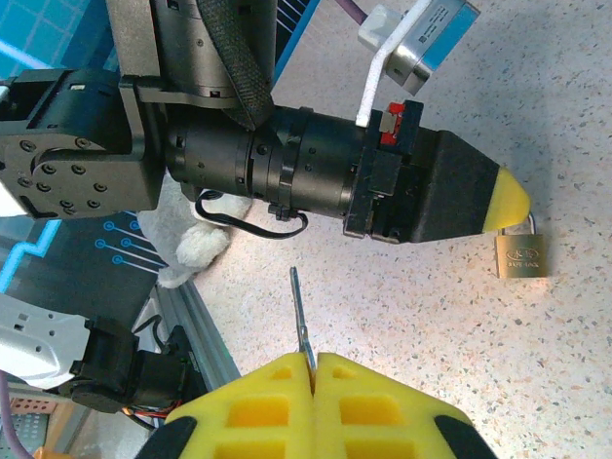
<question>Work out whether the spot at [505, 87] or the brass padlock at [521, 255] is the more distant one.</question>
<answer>The spot at [505, 87].</answer>
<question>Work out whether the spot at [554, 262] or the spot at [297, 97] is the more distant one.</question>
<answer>The spot at [297, 97].</answer>
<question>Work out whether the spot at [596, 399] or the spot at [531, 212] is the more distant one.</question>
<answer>The spot at [531, 212].</answer>
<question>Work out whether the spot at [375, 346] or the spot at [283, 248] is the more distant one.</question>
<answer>The spot at [283, 248].</answer>
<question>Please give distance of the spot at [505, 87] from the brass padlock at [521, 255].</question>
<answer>14 centimetres.</answer>
